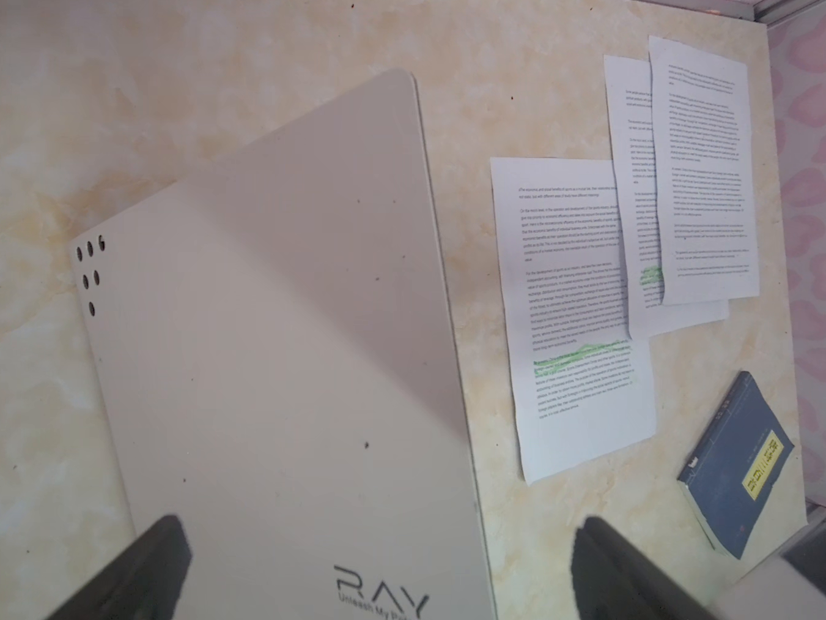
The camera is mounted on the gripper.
the folder alignment move from the tool axis: Left: 3 cm, up: 1 cm.
the folder axial distance ahead of gripper: 6 cm.
